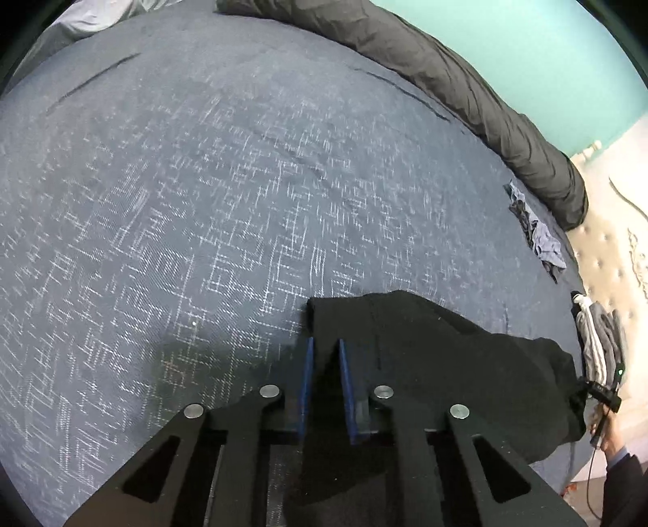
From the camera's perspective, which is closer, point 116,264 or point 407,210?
point 116,264

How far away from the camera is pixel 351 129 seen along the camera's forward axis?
0.926 ft

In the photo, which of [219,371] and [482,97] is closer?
[219,371]

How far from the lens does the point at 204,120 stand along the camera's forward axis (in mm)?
186

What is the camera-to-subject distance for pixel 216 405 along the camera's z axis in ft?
0.382

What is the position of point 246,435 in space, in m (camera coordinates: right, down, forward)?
(-0.021, 0.043, 0.057)

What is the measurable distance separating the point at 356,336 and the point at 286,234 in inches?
3.42

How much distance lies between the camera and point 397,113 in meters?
0.380

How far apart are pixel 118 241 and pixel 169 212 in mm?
41

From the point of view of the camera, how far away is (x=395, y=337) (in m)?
0.171

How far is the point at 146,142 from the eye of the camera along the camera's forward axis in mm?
150

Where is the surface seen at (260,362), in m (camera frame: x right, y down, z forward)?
(-0.037, 0.049, 0.138)

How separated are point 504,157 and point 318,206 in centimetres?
90.9

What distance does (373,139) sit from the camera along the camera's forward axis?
0.293 metres

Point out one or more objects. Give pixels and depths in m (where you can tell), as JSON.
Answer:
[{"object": "dark grey duvet", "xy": [465, 93], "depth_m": 0.536}, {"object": "black garment", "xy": [445, 365]}, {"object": "blue-grey bed cover", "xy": [202, 202], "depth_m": 0.156}]

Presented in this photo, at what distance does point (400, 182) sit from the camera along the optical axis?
10.85 inches

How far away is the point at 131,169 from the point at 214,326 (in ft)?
0.459

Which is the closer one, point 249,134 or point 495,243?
point 249,134
